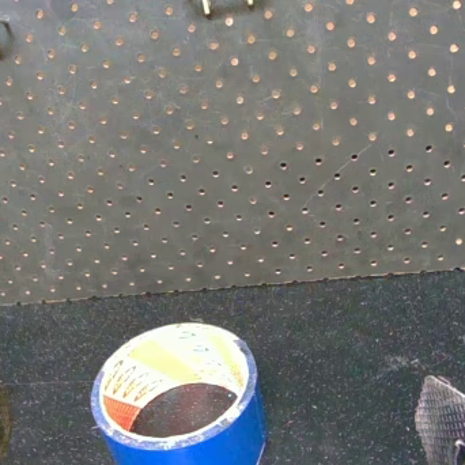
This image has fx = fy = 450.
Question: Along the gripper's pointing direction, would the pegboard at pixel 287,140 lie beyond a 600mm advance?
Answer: no

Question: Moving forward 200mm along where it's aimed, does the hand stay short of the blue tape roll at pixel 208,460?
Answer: no

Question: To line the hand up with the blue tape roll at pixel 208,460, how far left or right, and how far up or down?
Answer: left: 4mm; down: 120mm

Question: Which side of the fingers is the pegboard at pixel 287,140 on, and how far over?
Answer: right: 48mm

